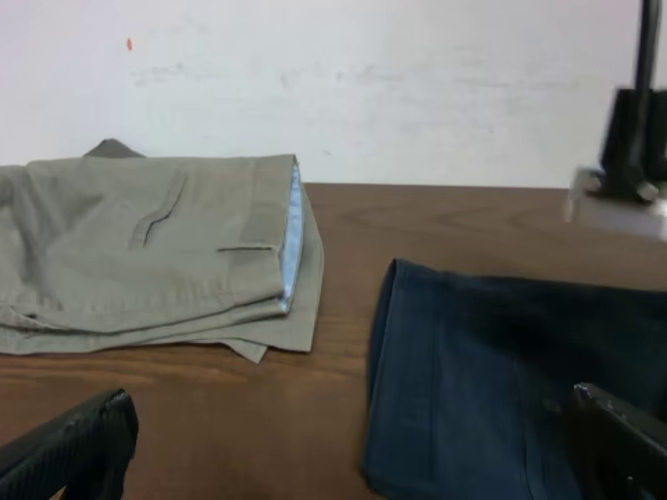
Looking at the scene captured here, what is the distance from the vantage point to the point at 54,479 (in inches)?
2.80

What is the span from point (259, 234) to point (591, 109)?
0.470 m

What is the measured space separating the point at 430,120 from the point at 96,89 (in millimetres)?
400

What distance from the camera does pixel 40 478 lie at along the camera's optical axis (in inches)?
2.68

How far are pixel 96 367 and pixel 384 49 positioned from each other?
0.437m

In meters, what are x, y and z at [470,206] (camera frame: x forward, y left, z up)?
(0.570, -0.175, 0.056)

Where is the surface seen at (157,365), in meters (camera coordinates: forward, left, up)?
(0.325, 0.125, -0.083)

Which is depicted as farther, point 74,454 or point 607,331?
point 607,331

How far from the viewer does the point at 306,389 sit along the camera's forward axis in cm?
31.1

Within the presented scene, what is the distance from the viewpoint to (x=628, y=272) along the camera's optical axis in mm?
454

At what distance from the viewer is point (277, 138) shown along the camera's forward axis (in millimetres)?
571

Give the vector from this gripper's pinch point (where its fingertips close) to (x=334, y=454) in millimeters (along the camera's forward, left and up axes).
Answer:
(174, 2, -89)

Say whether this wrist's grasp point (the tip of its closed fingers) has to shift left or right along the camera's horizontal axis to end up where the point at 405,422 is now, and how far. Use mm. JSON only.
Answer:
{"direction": "right", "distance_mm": 43}

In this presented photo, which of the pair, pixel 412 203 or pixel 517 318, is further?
pixel 412 203

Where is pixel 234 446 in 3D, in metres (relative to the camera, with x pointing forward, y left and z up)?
(0.273, 0.060, -0.118)

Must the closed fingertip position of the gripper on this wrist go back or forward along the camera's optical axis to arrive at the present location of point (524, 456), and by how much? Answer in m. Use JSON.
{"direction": "forward", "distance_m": 0.172}

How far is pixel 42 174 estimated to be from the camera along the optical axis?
0.390 metres

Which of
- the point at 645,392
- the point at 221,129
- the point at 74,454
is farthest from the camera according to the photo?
the point at 221,129

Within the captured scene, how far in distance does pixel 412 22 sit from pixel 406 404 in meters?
0.420

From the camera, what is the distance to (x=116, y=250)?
1.151 ft

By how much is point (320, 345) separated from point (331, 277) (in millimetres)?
92

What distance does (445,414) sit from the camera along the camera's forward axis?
0.292 metres

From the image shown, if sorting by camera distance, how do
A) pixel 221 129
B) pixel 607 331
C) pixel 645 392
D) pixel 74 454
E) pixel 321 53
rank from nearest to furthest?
pixel 74 454, pixel 645 392, pixel 607 331, pixel 321 53, pixel 221 129

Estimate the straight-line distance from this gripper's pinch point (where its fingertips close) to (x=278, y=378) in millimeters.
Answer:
234

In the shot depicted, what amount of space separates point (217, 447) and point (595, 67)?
1.932 ft

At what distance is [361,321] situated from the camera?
0.375 metres
